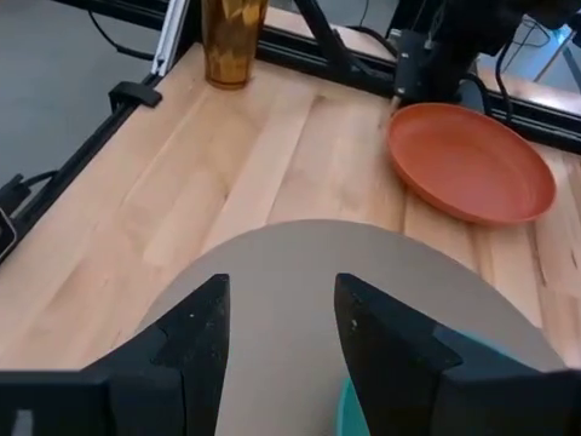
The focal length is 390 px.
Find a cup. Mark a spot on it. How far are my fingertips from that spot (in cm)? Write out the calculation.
Where the fingertips would meet: at (287, 286), depth ~ 10.9 cm
Cup: at (233, 17), depth ~ 45.4 cm
Ahead = object depth - fingertip depth = 45.4 - 10.9 = 34.5 cm
Right of the fingertips ~ -3.0 cm
Down from the fingertips ~ -25.5 cm
Distance = sqrt(ahead**2 + right**2 + down**2) = sqrt(34.5**2 + (-3.0)**2 + (-25.5)**2) = 43.0 cm
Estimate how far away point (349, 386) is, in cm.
23.4
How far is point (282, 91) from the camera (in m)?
0.536
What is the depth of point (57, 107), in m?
1.718
